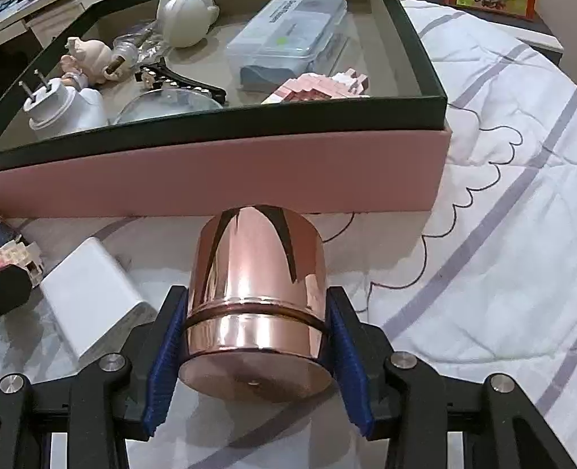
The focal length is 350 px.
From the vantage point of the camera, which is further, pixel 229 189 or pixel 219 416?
pixel 229 189

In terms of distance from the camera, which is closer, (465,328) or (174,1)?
(465,328)

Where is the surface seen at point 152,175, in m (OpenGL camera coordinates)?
(-0.059, 0.025, -0.142)

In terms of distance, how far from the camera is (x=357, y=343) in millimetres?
87

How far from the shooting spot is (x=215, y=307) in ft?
0.304

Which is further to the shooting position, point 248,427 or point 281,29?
point 281,29

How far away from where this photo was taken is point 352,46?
0.725 feet

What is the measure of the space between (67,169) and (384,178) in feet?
0.467

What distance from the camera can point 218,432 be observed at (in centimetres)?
11.1

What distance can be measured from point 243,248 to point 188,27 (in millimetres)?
225

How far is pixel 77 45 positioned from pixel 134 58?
0.054 m

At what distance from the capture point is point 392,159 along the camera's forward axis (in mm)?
124

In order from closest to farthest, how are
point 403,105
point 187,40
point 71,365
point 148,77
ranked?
point 403,105 < point 71,365 < point 148,77 < point 187,40

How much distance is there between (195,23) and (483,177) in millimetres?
235

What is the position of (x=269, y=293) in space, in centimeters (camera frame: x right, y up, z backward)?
(-0.5, -1.6, -9.4)

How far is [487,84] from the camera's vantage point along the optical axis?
0.605ft

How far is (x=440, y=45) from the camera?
214 mm

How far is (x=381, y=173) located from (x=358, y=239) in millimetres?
30

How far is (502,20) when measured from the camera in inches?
31.23

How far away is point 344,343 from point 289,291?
0.021m

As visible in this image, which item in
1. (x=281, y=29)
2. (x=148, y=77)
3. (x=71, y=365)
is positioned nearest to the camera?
(x=71, y=365)

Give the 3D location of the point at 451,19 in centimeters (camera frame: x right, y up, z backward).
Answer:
(14.3, 17.7, -23.4)

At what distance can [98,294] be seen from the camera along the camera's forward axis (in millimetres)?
128
